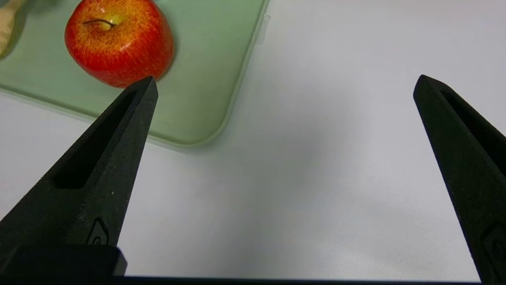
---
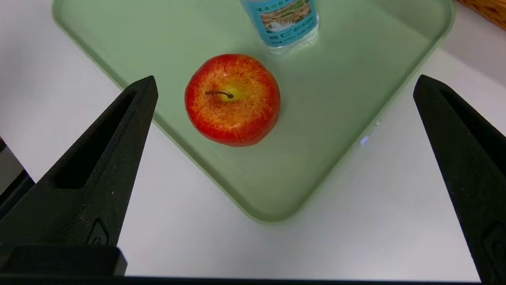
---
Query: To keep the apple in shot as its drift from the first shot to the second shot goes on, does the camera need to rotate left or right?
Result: right
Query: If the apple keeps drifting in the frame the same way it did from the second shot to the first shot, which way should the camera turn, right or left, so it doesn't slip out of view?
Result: left
